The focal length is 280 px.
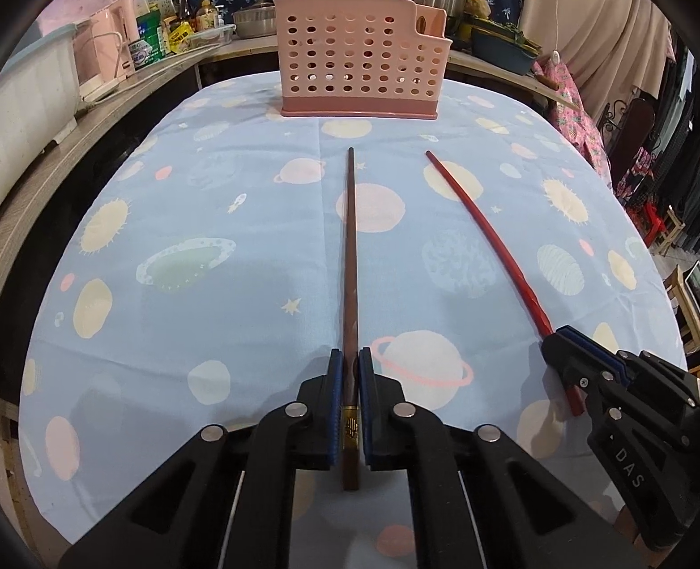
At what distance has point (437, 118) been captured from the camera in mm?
274

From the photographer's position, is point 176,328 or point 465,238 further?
point 465,238

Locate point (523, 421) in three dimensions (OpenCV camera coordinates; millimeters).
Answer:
(91, 72, 110)

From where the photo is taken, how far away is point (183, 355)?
12.4 centimetres

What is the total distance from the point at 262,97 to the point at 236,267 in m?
0.288

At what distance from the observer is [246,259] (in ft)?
0.513

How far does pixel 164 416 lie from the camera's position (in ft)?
0.345

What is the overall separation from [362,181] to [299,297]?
0.105m

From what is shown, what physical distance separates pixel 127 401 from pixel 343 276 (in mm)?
147

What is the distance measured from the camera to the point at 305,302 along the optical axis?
14.3 centimetres

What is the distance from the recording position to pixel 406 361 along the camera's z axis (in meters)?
0.128

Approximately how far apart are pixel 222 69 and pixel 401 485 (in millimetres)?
870

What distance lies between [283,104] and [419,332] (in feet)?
0.918

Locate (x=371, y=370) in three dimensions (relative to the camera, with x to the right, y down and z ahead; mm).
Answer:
(8, 33, 102)

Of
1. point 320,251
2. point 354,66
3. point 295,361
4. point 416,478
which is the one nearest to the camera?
point 416,478

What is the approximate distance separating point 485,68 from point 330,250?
72.0 cm

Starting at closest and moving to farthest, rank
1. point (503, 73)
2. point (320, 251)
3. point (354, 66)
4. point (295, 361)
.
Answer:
1. point (295, 361)
2. point (320, 251)
3. point (354, 66)
4. point (503, 73)

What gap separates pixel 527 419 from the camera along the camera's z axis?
0.111 m

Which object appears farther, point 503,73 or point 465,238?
point 503,73

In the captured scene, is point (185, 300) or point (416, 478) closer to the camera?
point (416, 478)

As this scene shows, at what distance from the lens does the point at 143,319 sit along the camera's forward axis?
0.131 metres

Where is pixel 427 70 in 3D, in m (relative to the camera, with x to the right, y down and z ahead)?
(0.084, -0.232, 0.222)

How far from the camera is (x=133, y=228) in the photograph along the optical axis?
0.169m
